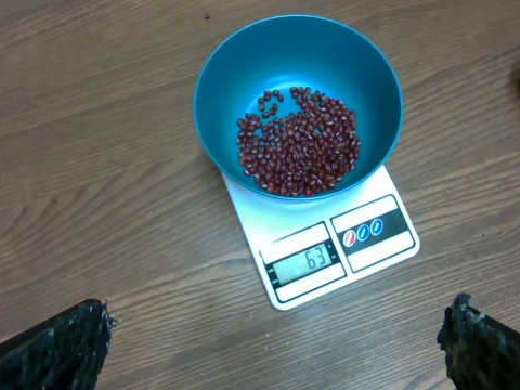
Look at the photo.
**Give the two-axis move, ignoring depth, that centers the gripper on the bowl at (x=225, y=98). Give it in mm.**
left: 51, up: 11

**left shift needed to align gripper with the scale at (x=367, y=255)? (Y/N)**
N

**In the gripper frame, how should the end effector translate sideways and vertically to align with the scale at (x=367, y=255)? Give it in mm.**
right: 82, down: 124

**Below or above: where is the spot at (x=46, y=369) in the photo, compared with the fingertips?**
below

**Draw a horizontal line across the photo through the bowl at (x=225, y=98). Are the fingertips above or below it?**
below

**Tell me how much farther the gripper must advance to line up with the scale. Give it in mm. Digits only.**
203

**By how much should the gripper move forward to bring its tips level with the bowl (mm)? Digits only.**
258

